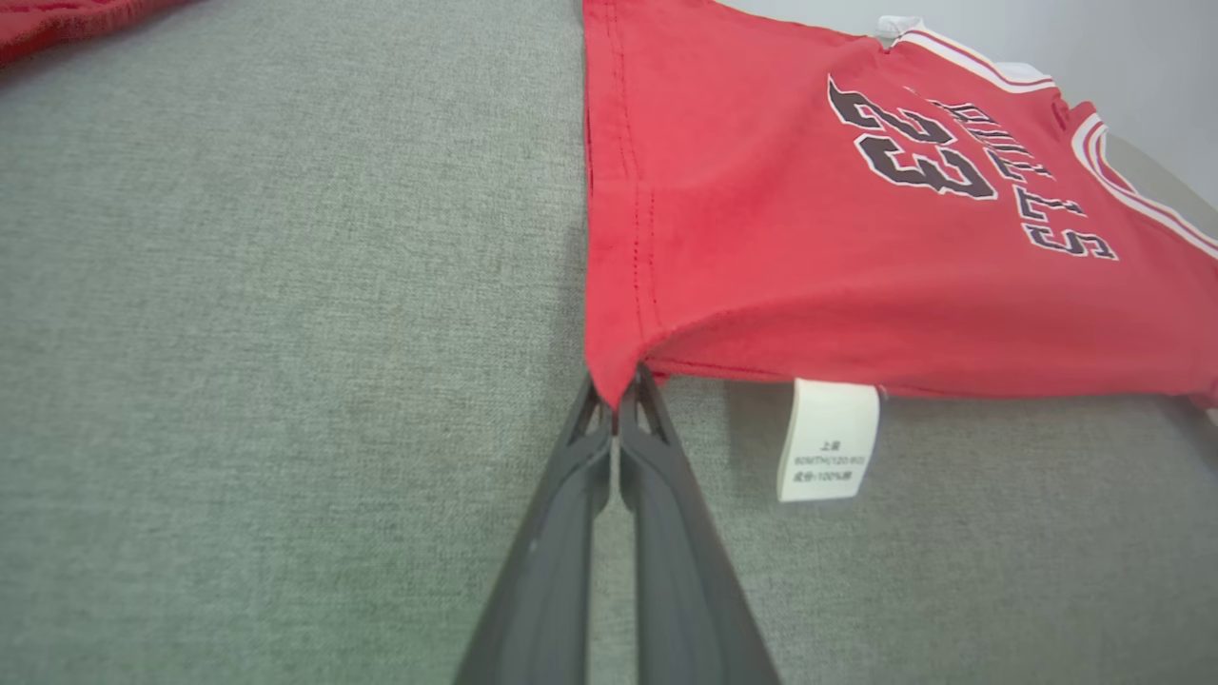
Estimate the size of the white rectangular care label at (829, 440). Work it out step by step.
Actual size ≈ 3.2 cm
Endpoints: (818, 500), (840, 384)
Apparent size = √((840 − 818)² + (500 − 384)²) = 118 px
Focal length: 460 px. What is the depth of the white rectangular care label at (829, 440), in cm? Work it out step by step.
Depth = focal length × actual size ÷ apparent size = 460 × 3.2 ÷ 118 = 12.5 cm
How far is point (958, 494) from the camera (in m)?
0.147
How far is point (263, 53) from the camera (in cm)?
17.4
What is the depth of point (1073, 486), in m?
0.160
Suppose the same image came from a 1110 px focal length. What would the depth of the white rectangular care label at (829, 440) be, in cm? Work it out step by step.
Depth = focal length × actual size ÷ apparent size = 1110 × 3.2 ÷ 118 = 30.1 cm
